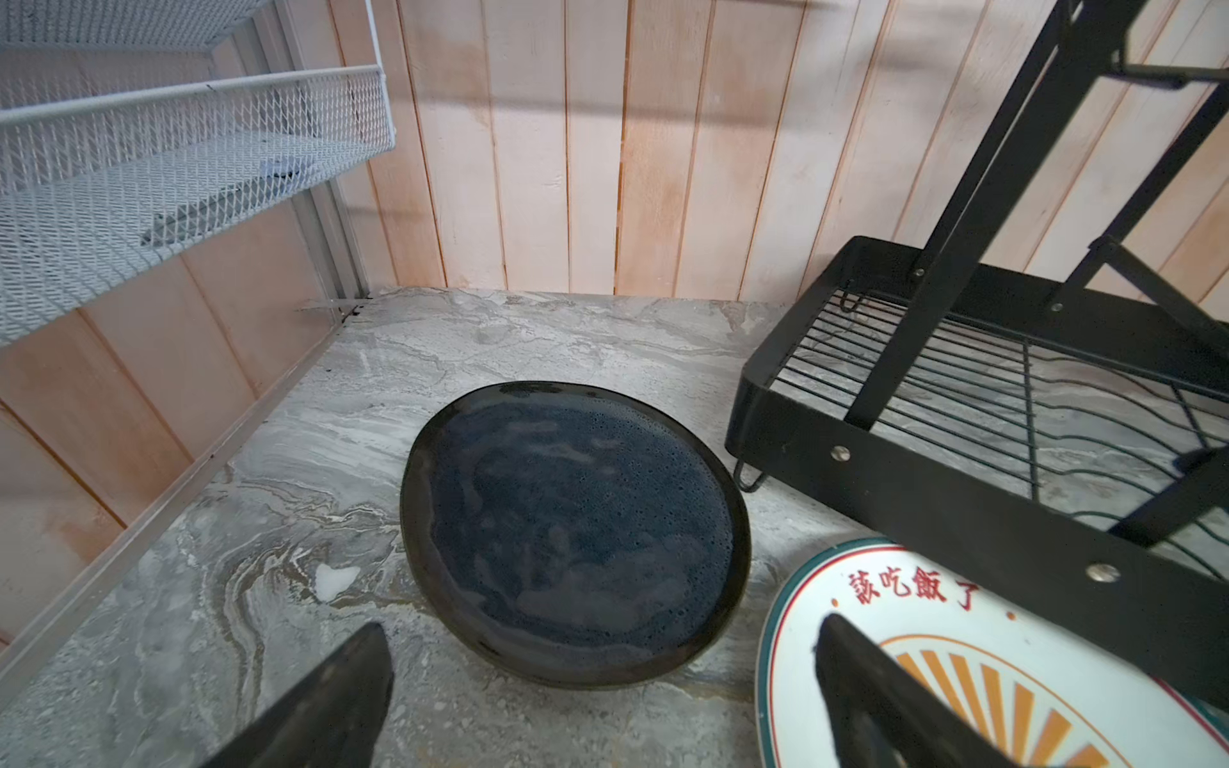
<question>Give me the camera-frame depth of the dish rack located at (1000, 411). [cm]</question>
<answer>32.7 cm.</answer>
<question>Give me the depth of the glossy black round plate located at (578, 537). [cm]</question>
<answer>22.2 cm.</answer>
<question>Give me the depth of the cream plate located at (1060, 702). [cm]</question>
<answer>17.7 cm.</answer>
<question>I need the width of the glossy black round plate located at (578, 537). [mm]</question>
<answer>173 mm.</answer>
